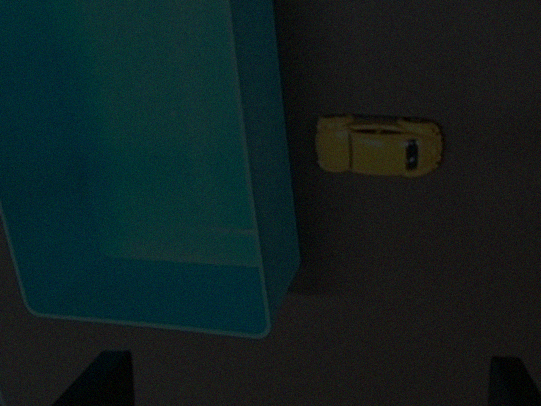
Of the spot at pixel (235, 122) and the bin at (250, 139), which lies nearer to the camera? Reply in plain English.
Pretty sure it's the bin at (250, 139).

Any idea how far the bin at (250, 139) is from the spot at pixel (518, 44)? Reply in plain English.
Around 216 mm.

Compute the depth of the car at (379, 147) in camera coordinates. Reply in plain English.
The depth is 478 mm.

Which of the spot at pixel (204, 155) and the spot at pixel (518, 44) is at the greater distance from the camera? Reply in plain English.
It would be the spot at pixel (204, 155).

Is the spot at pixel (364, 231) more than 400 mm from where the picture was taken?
yep

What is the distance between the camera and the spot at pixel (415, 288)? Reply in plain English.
Roughly 544 mm.

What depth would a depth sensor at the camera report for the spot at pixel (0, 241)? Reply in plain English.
The camera is 717 mm from the spot at pixel (0, 241).

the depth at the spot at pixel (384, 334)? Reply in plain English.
575 mm from the camera.

